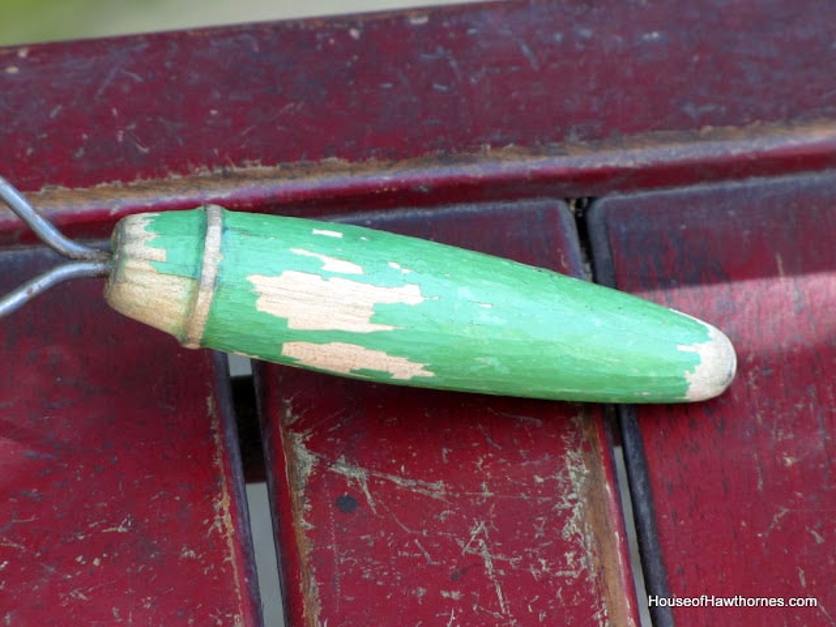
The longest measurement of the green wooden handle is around 98 mm.
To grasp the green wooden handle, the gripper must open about 22 mm.
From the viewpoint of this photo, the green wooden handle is 235 mm away.
